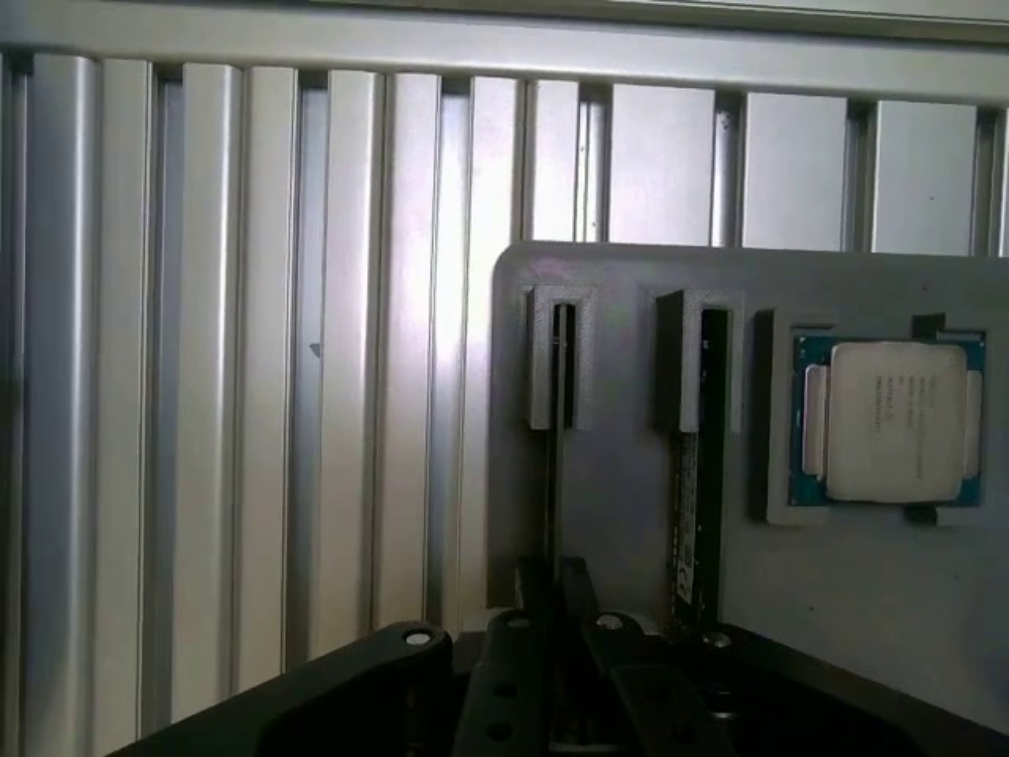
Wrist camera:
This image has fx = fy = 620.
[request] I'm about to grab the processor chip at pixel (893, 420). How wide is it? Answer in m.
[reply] 0.051m wide.
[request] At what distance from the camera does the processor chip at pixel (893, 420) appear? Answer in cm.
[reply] That's 16.2cm.
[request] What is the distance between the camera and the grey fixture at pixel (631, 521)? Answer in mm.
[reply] Approximately 174mm.
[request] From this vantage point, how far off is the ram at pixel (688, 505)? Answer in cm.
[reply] I'd estimate 16.3cm.
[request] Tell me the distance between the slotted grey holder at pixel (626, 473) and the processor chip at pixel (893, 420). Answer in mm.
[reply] 71mm
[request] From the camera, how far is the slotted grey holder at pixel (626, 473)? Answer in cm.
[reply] About 17.3cm.
